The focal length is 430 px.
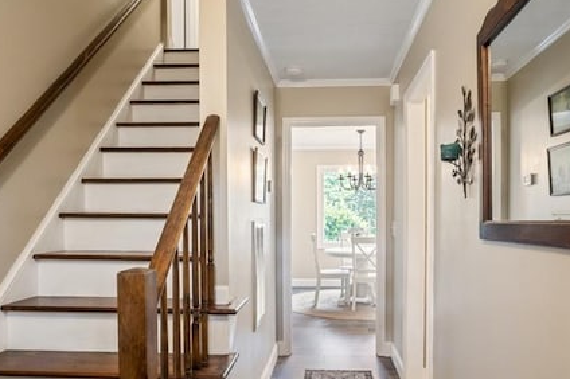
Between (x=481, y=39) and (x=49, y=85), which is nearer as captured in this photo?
(x=481, y=39)

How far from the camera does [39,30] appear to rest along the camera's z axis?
2.12 m

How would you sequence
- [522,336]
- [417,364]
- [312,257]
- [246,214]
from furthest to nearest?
1. [312,257]
2. [417,364]
3. [246,214]
4. [522,336]

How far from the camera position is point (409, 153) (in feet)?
10.2

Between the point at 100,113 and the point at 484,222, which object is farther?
the point at 100,113

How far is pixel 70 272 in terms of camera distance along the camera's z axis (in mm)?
2040

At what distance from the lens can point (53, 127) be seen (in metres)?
2.22

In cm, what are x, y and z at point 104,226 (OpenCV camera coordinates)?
(-95, 20, 228)

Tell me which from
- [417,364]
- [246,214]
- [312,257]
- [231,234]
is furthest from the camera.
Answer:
[312,257]

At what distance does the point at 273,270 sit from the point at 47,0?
2.38 m

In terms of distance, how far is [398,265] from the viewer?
339cm

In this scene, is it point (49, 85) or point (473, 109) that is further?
point (49, 85)

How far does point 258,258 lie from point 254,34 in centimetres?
143

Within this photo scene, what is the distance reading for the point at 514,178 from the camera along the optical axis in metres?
1.27

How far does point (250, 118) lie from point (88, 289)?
1276mm

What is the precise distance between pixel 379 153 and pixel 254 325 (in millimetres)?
1975

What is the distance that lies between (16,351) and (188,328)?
0.83 meters

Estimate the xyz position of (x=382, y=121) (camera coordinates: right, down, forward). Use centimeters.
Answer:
(87, -59, 377)

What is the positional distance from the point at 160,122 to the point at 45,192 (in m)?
0.93

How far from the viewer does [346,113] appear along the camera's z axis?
3.80m

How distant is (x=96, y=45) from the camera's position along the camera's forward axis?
2.42 m

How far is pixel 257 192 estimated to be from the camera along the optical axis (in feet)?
9.04

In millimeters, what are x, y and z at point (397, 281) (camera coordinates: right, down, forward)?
(934, 766, 3460)
